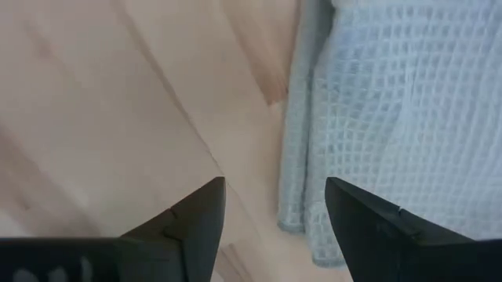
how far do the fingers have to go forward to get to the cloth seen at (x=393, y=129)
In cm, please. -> Approx. 4.9 centimetres.
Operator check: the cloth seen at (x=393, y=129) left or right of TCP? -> Right.
